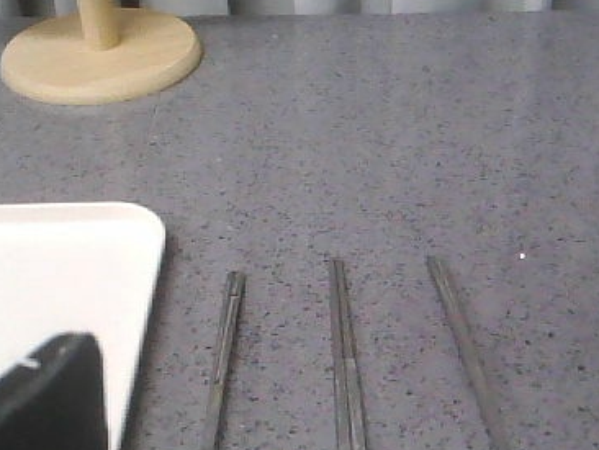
Input: Looking at this photo, what's the depth of the spot at column 274, row 436?
Output: 35.7 centimetres
Input: Looking at this photo, what's the depth of the spot at column 211, row 432?
Output: 35.9 centimetres
Input: Looking at this photo, what's the depth of the spot at column 387, row 0?
Output: 70.0 centimetres
Input: Looking at this photo, what's the depth of the spot at column 388, row 28?
Output: 67.5 centimetres
Input: Looking at this photo, what's the depth of the spot at column 287, row 46?
Output: 65.4 centimetres
Input: Looking at this photo, what's the depth of the spot at column 54, row 182?
Output: 50.9 centimetres
